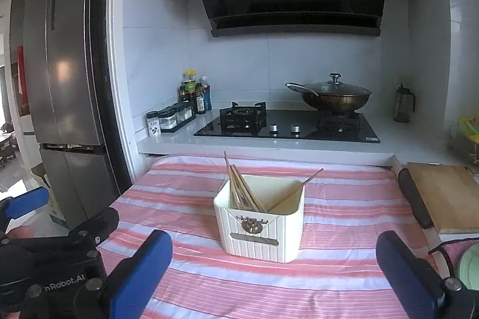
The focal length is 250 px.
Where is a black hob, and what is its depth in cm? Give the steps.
Location: (236, 122)
Edges: (216, 118), (369, 124)
Apparent span = sqrt((369 - 216)**2 + (124 - 118)**2) = 153 px
Real span ~ 70.6 cm
Depth = focal length * real span / apparent span = 250 * 70.6 / 153 = 115.4 cm
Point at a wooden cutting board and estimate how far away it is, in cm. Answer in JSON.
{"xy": [459, 207], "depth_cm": 45.8}
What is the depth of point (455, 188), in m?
0.53
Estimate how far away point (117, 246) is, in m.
0.48
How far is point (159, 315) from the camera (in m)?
0.34
